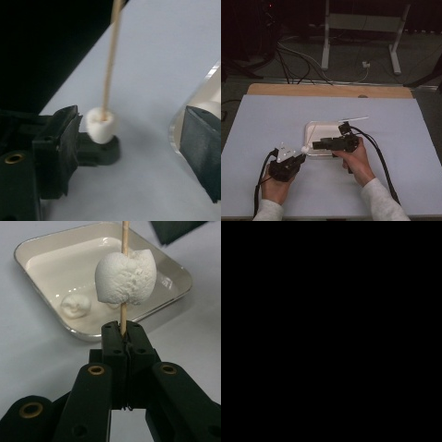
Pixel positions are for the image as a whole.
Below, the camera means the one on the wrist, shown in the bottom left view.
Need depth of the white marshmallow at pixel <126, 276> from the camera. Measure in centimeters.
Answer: 10.0 centimeters
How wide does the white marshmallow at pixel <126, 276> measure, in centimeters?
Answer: 2.3 centimeters
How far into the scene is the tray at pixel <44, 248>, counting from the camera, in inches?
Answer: 9.2 inches
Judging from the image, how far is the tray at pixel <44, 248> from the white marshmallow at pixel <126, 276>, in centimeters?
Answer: 17.2 centimeters
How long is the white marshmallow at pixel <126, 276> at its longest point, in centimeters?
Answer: 3.2 centimeters
